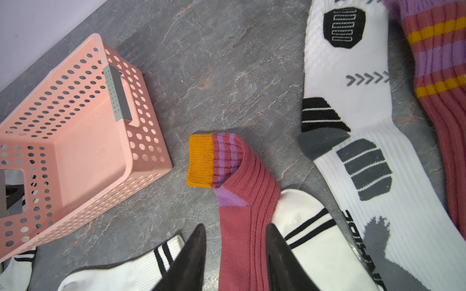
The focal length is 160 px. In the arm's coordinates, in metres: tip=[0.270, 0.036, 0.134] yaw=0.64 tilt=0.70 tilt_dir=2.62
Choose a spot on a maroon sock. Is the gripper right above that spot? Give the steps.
Maroon sock: pixel (246, 227)
Where the gripper would land: (263, 202)
Error right in the image ≈ -0.023 m
Error up in the image ≈ -0.031 m
Image right, in the arm's axes = (cos(yaw), sin(yaw)) = (cos(0.64), sin(0.64)) = (0.802, 0.597)
Image up, in the arm's axes = (-sin(yaw), cos(yaw)) = (-0.597, 0.802)
Move = error right × image right + error up × image up = -0.023 × (0.802, 0.597) + (-0.031) × (-0.597, 0.802) = (0.000, -0.039) m
New position = tip + move = (0.270, 0.036) + (0.000, -0.039) = (0.270, -0.003) m
Length of the move = √(0.000² + (-0.039)²) = 0.039 m
Lined up (within 0.02 m)? 0.039 ≥ 0.02, so no
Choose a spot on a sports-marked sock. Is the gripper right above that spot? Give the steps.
Sports-marked sock: pixel (353, 126)
Where the gripper would land: (263, 202)
Error right in the image ≈ 0.101 m
Error up in the image ≈ 0.081 m
Image right, in the arm's axes = (cos(yaw), sin(yaw)) = (cos(0.64), sin(0.64)) = (0.802, 0.597)
Image up, in the arm's axes = (-sin(yaw), cos(yaw)) = (-0.597, 0.802)
Move = error right × image right + error up × image up = 0.101 × (0.802, 0.597) + 0.081 × (-0.597, 0.802) = (0.033, 0.125) m
New position = tip + move = (0.270, 0.036) + (0.033, 0.125) = (0.303, 0.161) m
Length of the move = √(0.033² + 0.125²) = 0.129 m
Lined up (within 0.02 m)? 0.129 ≥ 0.02, so no
